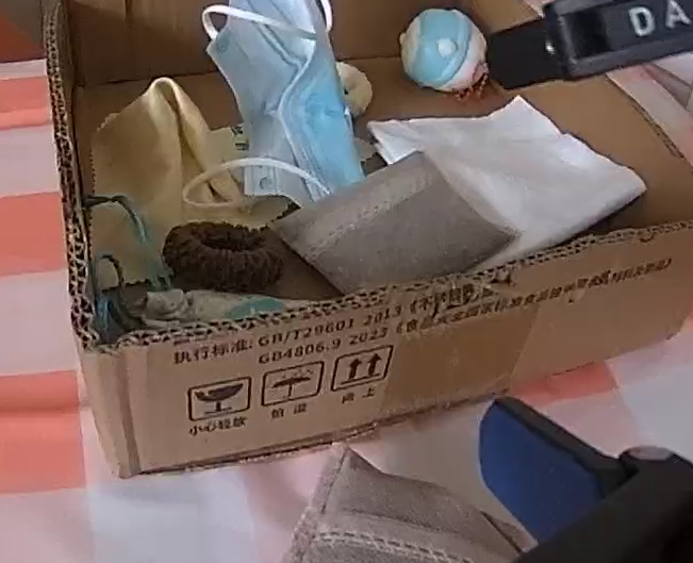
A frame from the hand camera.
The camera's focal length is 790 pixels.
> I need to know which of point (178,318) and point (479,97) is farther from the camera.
Point (479,97).
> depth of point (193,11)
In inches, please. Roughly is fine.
16 inches.
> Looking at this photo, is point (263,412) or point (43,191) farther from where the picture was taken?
Point (43,191).
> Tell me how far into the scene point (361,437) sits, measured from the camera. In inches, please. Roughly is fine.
12 inches.
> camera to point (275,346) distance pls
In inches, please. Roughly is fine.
9 inches.
